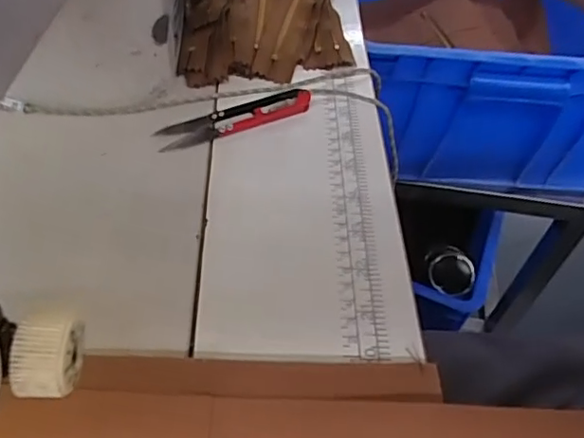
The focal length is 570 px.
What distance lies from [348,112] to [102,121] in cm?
16.4

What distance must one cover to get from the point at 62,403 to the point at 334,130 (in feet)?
0.750

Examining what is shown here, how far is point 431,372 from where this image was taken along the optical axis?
27.3cm

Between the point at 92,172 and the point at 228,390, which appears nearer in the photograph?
the point at 228,390

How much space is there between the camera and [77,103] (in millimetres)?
359

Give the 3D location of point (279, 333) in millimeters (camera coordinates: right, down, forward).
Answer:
(-7, 56, 284)

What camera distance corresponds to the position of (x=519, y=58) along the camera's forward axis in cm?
56.6

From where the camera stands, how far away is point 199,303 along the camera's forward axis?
0.947 ft

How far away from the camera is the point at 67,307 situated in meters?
0.290

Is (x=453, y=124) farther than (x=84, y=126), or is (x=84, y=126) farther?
(x=453, y=124)

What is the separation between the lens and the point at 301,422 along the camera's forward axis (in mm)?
252

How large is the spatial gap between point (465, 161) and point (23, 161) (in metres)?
0.503

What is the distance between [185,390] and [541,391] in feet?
1.022

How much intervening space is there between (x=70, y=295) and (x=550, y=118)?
0.526m

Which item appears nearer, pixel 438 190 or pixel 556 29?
pixel 556 29

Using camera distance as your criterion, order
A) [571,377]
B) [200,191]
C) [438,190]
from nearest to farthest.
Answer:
[200,191] < [571,377] < [438,190]

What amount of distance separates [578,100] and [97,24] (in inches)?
19.41

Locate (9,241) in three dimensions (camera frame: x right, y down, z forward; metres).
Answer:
(-0.152, 0.012, 0.303)

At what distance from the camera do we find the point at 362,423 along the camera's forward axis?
9.91 inches

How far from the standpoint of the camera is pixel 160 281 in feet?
0.983

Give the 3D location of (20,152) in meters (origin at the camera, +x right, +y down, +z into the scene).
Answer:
(-0.165, -0.040, 0.337)

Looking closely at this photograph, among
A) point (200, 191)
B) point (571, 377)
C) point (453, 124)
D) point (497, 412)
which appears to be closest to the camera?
point (497, 412)

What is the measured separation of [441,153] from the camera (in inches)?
26.00
